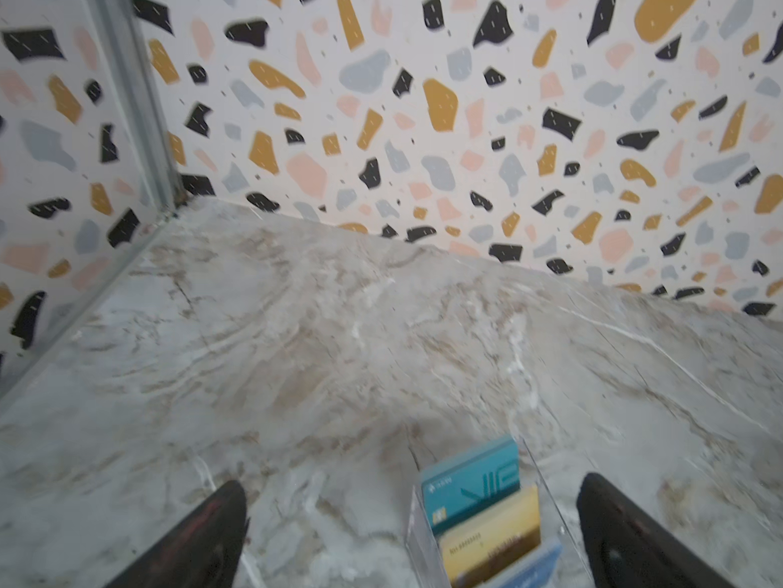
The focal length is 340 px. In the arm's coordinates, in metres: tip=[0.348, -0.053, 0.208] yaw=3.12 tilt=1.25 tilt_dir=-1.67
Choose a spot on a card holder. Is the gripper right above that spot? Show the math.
Card holder: at (423, 543)
Going straight down, the gripper lands: below the picture
Offset right in the picture ≈ 0.048 m
Offset up in the picture ≈ 0.027 m
Picture right, in the arm's axes = (cos(yaw), sin(yaw)) = (cos(3.12), sin(3.12)) = (-1.000, 0.022)
Picture up, in the arm's axes = (-sin(yaw), cos(yaw)) = (-0.022, -1.000)
Move = offset right × picture right + offset up × picture up = 0.048 × (-1.000, 0.022) + 0.027 × (-0.022, -1.000) = (-0.049, -0.026) m
Target = tip + move = (0.348, -0.053) + (-0.049, -0.026) = (0.299, -0.079) m
Distance to move = √((-0.049)² + (-0.026)²) = 0.055 m
Lined up (within 0.02 m)? 0.055 ≥ 0.02, so no
